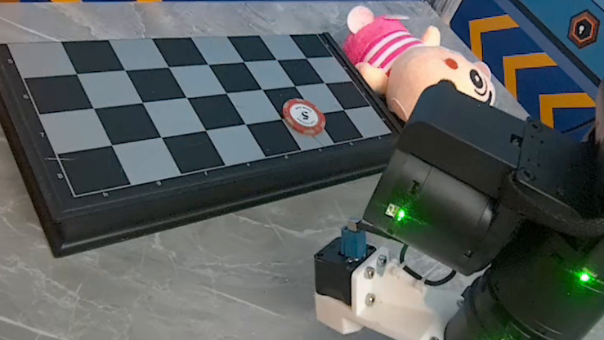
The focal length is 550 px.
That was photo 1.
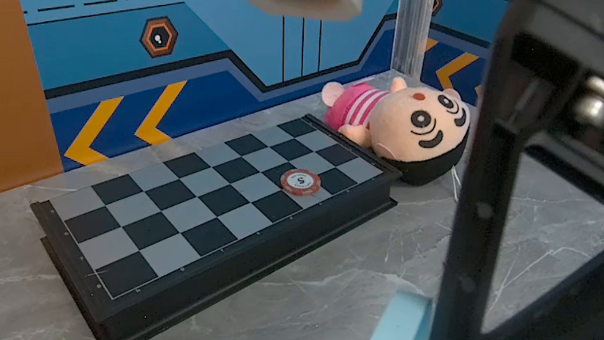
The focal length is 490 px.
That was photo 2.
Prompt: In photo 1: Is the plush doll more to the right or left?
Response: right

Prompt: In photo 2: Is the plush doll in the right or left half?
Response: right

